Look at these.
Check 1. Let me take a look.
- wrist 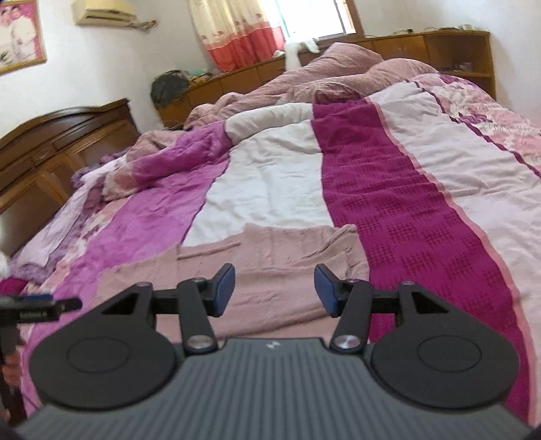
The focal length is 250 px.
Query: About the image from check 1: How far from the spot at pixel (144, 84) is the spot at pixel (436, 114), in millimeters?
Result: 2716
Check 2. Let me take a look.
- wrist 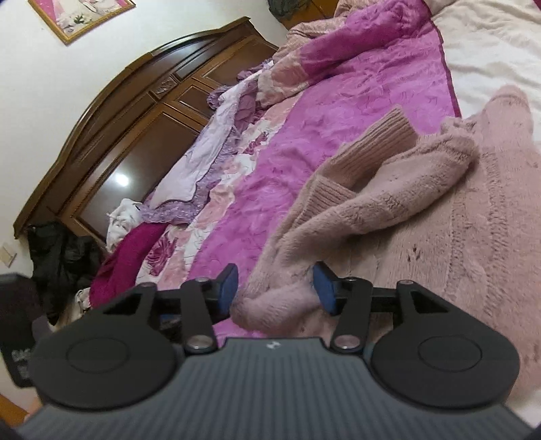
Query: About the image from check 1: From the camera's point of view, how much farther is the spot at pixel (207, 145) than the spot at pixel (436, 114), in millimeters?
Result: 269
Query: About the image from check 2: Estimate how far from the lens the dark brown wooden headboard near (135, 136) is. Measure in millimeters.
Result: 1038
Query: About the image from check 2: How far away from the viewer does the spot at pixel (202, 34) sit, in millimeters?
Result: 1368
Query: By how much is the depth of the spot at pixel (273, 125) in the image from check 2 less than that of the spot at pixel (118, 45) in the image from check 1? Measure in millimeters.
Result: 1124
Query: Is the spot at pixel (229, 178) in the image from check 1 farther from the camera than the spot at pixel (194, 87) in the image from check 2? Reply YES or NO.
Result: NO
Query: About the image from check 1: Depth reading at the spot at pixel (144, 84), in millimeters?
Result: 2213
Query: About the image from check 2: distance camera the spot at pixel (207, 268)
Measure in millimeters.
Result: 382
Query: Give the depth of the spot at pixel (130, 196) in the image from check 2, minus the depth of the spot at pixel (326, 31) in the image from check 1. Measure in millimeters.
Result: -1290
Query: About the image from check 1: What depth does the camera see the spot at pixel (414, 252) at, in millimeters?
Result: 266
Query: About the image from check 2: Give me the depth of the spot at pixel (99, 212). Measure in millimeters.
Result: 877
